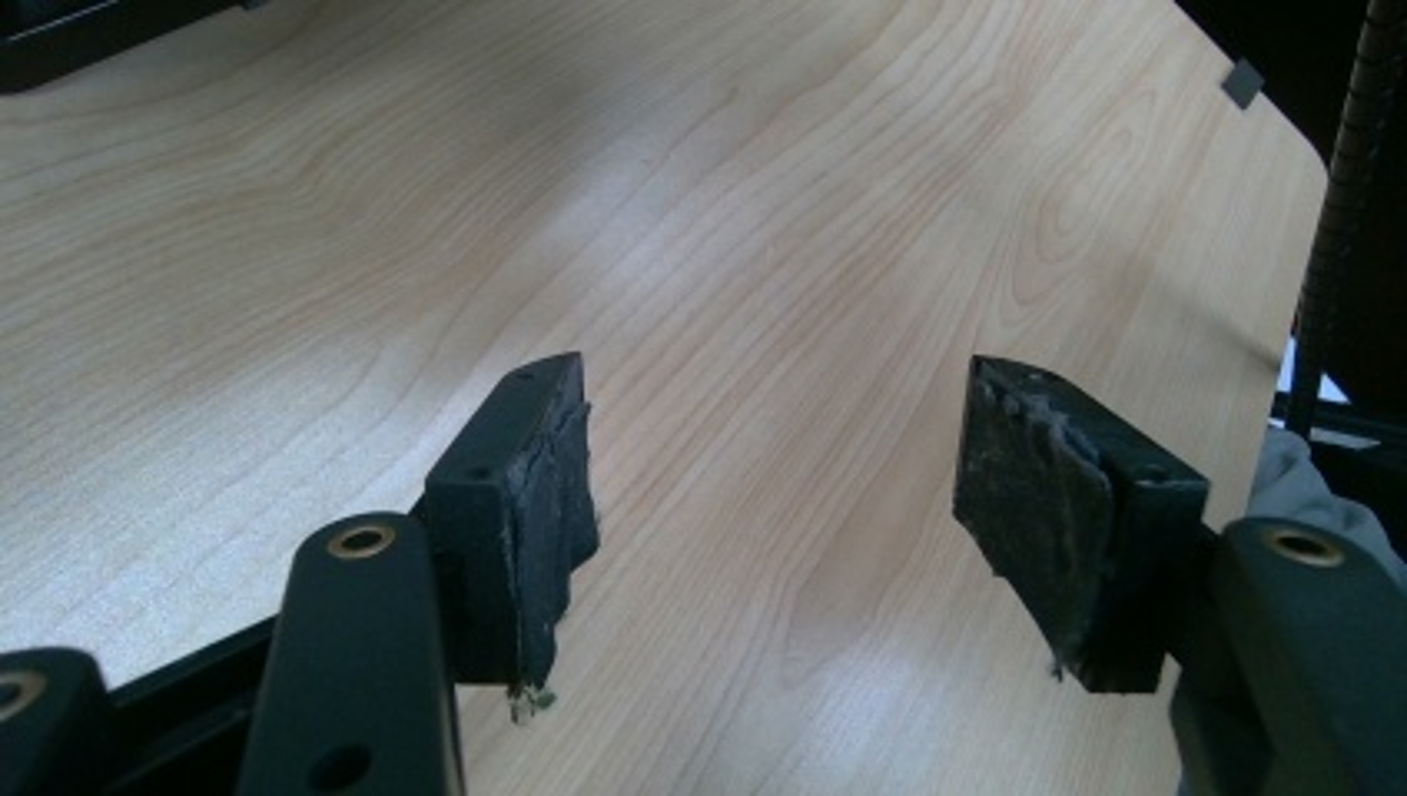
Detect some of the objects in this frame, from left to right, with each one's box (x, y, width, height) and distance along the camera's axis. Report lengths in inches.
black plastic object: [239, 514, 222, 282]; 2.5 in
black plastic object: [952, 358, 259, 335]; 3.5 in
black plastic object: [1208, 517, 199, 279]; 2.6 in
black plastic object: [1221, 60, 43, 49]; 16.8 in
gray fabric: [1248, 428, 159, 162]; 11.8 in

